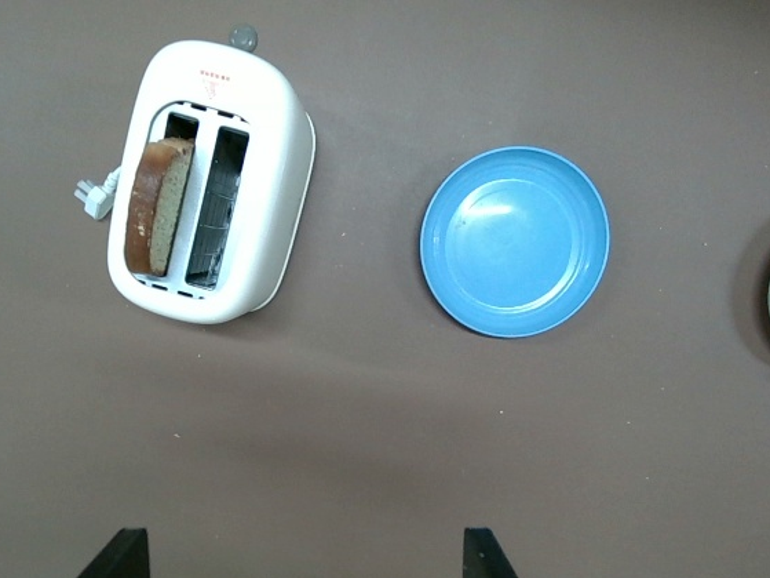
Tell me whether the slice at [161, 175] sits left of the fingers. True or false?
True
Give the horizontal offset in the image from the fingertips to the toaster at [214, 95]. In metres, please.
0.089 m left
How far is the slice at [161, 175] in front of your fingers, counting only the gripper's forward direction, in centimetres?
~23.1 cm
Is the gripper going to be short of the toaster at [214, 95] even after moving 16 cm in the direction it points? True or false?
True
